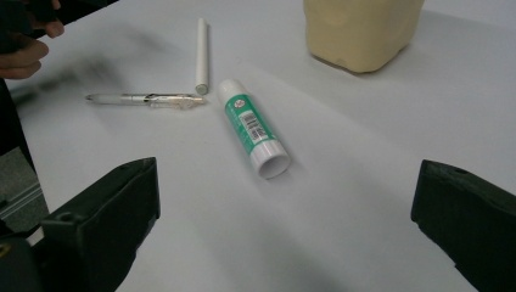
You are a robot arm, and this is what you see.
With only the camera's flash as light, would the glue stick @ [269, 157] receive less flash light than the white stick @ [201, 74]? no
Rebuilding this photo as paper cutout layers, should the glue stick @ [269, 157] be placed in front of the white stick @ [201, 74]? yes
